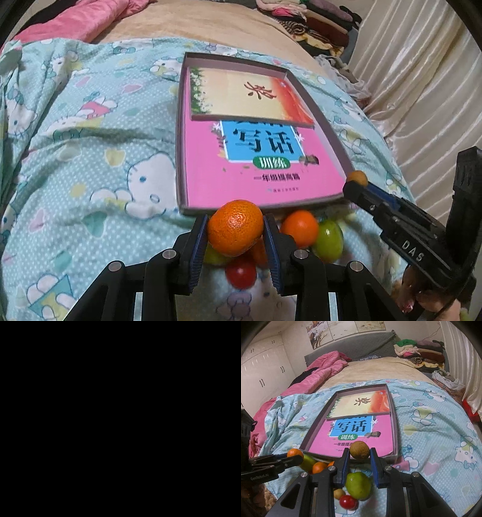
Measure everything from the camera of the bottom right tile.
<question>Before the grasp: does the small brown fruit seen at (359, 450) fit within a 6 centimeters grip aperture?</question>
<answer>yep</answer>
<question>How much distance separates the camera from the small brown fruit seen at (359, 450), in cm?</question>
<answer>Approximately 10.9 centimeters.</answer>
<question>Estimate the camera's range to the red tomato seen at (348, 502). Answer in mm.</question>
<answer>115 millimeters, roughly.</answer>
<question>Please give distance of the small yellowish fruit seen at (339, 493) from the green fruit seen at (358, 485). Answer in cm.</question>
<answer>They're about 4.9 centimeters apart.</answer>
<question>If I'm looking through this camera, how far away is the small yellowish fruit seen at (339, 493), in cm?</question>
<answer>Estimated at 13.5 centimeters.</answer>
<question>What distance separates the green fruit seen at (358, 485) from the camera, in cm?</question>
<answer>Somewhere near 12.5 centimeters.</answer>
